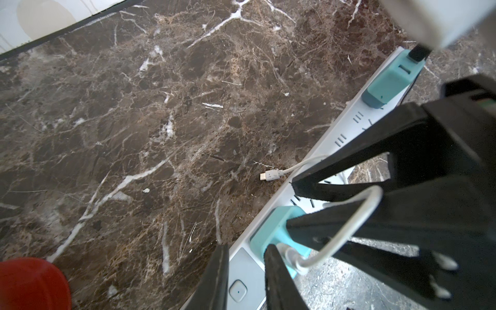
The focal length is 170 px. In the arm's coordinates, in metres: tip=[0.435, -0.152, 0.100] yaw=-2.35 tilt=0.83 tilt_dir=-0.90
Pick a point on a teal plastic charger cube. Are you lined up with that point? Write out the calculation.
Teal plastic charger cube: at (396, 76)
Spot straight below the gripper: (237, 241)
Gap right in the picture: about 0.158 m
Gap up in the picture: about 0.143 m
Picture right, in the arm's axes = (cos(yaw), sin(yaw)) = (cos(-2.35), sin(-2.35)) = (-0.703, -0.711)
Picture up, in the arm's axes = (-sin(yaw), cos(yaw)) = (0.711, -0.703)
Move = gap right * picture right + gap up * picture up = 0.158 * (-0.703, -0.711) + 0.143 * (0.711, -0.703) = (-0.009, -0.213) m
Target = tip + move = (0.435, -0.152) + (-0.009, -0.213) = (0.426, -0.365) m
Length of the move = sqrt((-0.009)^2 + (-0.213)^2) = 0.213 m
Lined up (within 0.02 m)? 0.213 >= 0.02, so no
